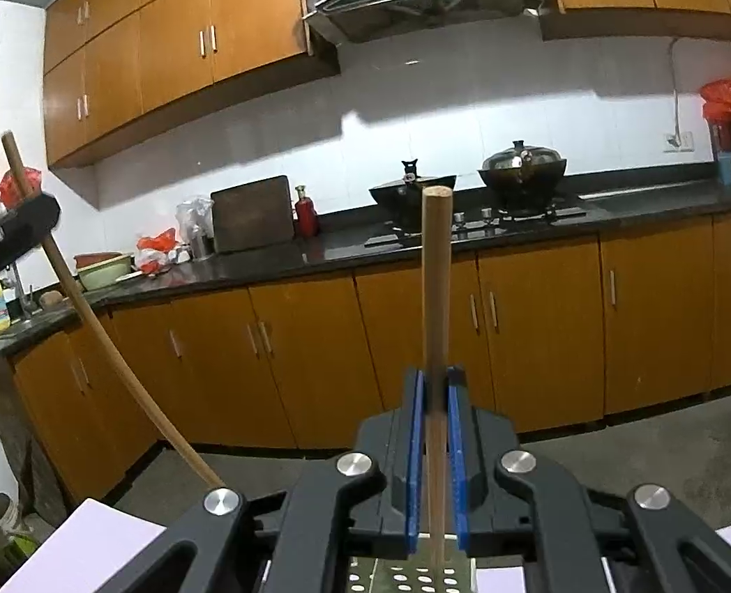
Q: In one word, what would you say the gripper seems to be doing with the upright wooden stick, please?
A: Holding
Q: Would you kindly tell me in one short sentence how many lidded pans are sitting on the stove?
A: There are two lidded pans on the stove.
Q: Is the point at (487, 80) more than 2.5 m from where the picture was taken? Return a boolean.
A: false
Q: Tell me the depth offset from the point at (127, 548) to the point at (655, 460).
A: approximately 0.66 m
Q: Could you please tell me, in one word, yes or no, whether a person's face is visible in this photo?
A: No
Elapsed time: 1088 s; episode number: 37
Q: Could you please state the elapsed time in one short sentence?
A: The elapsed time is 1088 s.
